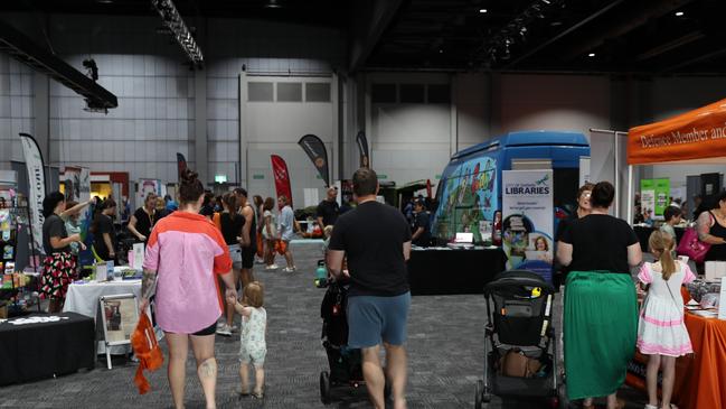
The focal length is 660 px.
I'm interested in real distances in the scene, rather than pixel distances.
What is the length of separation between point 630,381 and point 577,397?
3.02ft

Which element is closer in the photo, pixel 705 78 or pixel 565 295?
pixel 565 295

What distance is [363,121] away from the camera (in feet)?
80.4

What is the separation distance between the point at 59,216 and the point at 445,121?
19723 mm

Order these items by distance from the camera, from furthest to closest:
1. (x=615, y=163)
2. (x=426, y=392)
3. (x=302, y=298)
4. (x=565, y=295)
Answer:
(x=302, y=298) > (x=615, y=163) > (x=426, y=392) > (x=565, y=295)

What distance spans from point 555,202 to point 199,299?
688 cm

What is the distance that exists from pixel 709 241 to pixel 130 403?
466 cm

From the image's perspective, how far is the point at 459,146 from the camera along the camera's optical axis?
24.8m

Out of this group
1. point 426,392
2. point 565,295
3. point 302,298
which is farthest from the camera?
point 302,298

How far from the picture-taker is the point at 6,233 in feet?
26.9

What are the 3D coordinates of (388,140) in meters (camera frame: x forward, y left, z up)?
(24.73, -0.96, 2.39)

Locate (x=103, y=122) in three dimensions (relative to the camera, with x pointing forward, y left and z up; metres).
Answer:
(24.27, 9.53, 3.00)

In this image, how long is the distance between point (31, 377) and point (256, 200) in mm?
8062

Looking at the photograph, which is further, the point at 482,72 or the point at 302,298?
the point at 482,72

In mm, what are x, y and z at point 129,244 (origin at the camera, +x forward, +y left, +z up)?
(9438, 3341, -575)

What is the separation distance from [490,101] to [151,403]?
22.1 m

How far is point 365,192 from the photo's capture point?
3.59m

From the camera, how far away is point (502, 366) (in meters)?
4.07

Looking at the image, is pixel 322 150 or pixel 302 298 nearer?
pixel 302 298

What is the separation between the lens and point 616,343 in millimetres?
3732

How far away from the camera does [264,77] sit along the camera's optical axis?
24781mm

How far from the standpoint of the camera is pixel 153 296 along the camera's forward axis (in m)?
3.91

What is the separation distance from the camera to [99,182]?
62.5 ft
